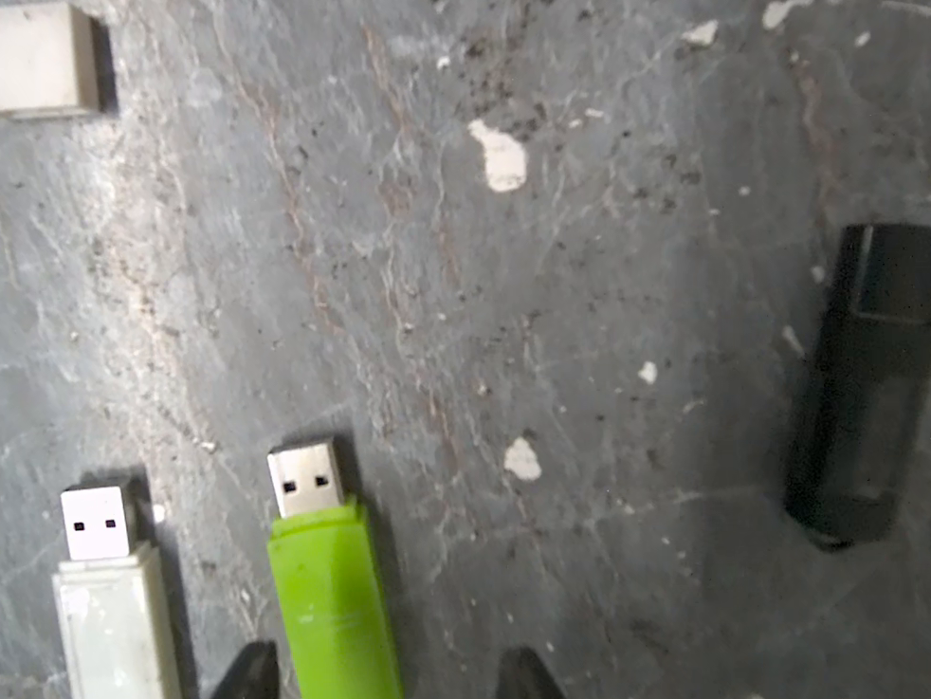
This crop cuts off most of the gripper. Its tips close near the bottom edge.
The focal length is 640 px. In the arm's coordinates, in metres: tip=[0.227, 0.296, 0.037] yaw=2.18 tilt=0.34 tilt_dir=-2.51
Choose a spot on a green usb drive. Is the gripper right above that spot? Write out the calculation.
Green usb drive: at (327, 610)
Where the gripper would land: (404, 570)
Error right in the picture ≈ -0.014 m
Error up in the picture ≈ -0.003 m
Picture right, in the arm's axes = (cos(yaw), sin(yaw)) = (cos(2.18), sin(2.18)) = (-0.572, 0.820)
Picture up, in the arm's axes = (-sin(yaw), cos(yaw)) = (-0.820, -0.572)
Move = error right × picture right + error up × picture up = -0.014 × (-0.572, 0.820) + (-0.003) × (-0.820, -0.572) = (0.010, -0.010) m
Goal = tip + move = (0.227, 0.296) + (0.010, -0.010) = (0.237, 0.286) m
Distance to move = √(0.010² + (-0.010)²) = 0.014 m
Lined up (within 0.02 m)? 0.014 < 0.02, so yes
